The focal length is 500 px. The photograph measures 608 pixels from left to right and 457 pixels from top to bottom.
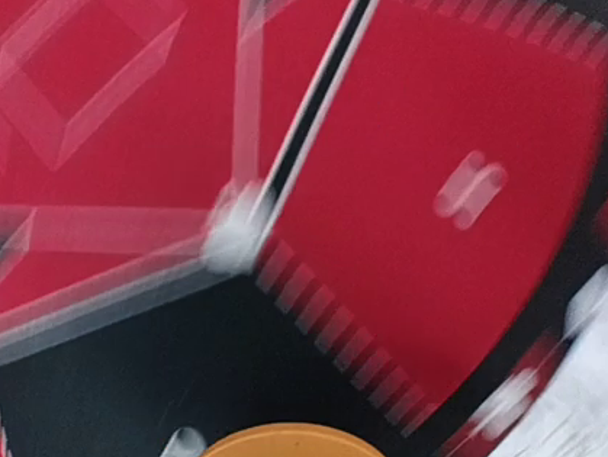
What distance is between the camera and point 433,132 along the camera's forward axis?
0.446 ft

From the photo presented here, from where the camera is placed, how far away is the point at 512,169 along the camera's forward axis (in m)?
0.14

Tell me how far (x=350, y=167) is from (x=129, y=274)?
6.7cm

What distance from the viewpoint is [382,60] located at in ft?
0.44

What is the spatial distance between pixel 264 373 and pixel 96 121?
0.09 meters

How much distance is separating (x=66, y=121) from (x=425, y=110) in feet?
0.34

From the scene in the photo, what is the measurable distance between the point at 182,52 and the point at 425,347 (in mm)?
108

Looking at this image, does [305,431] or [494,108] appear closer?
[305,431]

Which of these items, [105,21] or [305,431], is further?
[105,21]

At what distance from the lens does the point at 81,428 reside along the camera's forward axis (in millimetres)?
127

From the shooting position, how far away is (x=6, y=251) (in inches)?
4.96

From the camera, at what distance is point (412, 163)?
0.14 metres

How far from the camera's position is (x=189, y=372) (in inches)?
5.11

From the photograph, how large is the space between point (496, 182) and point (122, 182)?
0.349ft

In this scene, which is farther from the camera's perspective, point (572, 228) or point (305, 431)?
point (572, 228)

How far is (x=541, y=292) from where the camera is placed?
0.14m

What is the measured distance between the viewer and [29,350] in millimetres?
126

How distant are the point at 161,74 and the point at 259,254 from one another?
2.26 inches

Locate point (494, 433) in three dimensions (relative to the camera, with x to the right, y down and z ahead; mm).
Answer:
(60, 62, 136)

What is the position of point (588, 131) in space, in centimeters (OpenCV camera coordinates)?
(9.2, -3.3, 14.0)

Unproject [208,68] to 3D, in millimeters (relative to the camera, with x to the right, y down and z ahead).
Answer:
(-26, -45, 131)
